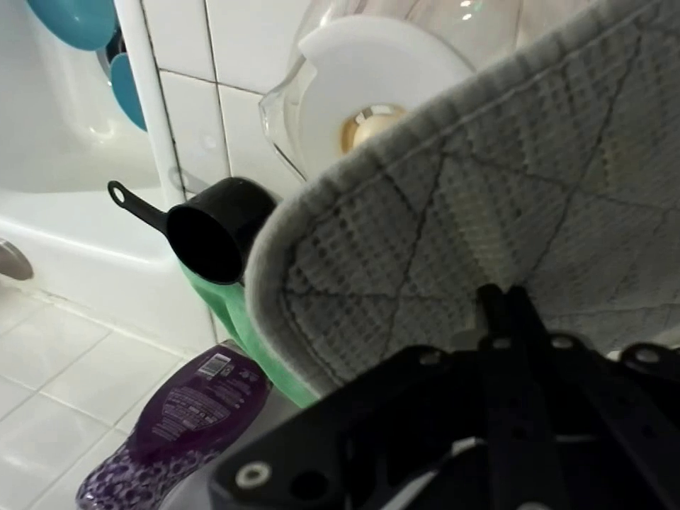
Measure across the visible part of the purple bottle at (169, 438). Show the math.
True span ≈ 7.9 cm
Endpoints: (142, 411), (199, 468)
Span in the image = √((199 − 142)² + (468 − 411)²) = 81 px
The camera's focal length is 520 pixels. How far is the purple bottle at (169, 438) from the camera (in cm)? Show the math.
Distance = focal length × true span ÷ span in the image = 520 × 7.9 ÷ 81 = 50.7 cm
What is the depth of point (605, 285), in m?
0.181
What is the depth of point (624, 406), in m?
0.096
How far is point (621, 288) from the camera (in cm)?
18.5
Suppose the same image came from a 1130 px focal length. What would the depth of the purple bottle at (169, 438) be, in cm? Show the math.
Distance = focal length × true span ÷ span in the image = 1130 × 7.9 ÷ 81 = 110.2 cm
